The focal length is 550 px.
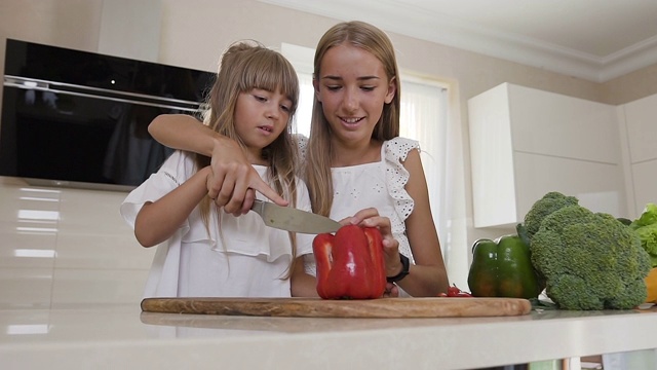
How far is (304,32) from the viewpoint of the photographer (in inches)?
114

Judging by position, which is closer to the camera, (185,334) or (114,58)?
(185,334)

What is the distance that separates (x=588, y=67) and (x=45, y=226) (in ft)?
11.2

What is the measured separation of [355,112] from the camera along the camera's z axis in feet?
3.47

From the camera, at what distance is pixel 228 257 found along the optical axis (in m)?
1.01

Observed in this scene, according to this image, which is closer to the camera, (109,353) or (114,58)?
(109,353)

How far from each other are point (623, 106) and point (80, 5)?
3010mm

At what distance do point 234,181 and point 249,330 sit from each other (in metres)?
0.44

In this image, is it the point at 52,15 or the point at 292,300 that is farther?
the point at 52,15

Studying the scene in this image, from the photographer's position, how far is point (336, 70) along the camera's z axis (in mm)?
1074

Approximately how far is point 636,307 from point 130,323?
60 centimetres

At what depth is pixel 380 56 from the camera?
1.10m

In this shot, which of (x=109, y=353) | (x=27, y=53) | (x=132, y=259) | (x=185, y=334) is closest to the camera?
(x=109, y=353)

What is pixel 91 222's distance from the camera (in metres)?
2.23

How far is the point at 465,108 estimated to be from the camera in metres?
3.27

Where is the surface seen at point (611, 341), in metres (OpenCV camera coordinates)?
(0.23, 0.13, 0.45)

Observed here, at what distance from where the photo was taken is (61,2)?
7.72ft

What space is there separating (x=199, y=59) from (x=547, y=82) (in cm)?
228

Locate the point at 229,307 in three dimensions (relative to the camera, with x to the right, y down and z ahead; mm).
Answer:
(-97, 120, 538)

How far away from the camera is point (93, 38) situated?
2.37 metres

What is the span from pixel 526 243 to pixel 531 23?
2742 millimetres

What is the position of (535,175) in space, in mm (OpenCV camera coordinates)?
(1121, -53, 2982)

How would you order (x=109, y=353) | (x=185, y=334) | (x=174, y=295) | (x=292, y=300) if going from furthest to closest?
(x=174, y=295), (x=292, y=300), (x=185, y=334), (x=109, y=353)
